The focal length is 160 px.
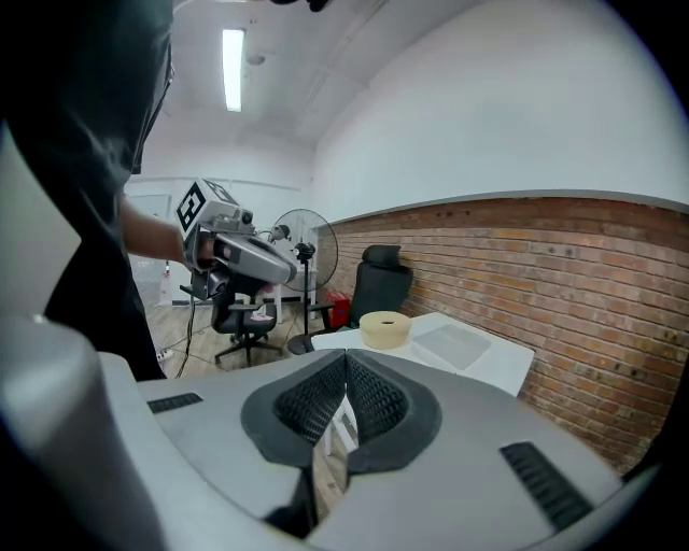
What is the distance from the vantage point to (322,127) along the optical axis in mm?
2286

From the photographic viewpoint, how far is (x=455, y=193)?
2.385ft

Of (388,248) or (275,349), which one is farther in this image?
(275,349)

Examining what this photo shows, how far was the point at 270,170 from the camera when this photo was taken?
2.56 meters

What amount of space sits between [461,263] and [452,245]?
0.12 m

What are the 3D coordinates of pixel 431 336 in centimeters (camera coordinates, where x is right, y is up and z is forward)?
(30.6, -23.0, 51.5)

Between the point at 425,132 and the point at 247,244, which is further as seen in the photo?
the point at 425,132

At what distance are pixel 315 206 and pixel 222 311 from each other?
87.19 inches

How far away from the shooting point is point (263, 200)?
8.538 feet

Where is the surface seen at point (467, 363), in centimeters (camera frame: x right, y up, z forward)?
(33.8, -25.2, 34.8)

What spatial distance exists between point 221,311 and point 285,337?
939mm

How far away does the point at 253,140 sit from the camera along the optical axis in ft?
7.52

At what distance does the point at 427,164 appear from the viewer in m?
0.85

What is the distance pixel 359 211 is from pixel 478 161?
110.9 centimetres

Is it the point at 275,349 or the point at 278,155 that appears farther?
the point at 278,155

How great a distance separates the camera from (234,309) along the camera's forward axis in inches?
42.50

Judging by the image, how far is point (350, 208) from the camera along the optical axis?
170.4 centimetres

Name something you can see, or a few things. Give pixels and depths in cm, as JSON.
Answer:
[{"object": "box", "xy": [458, 345], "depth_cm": 43.9}]
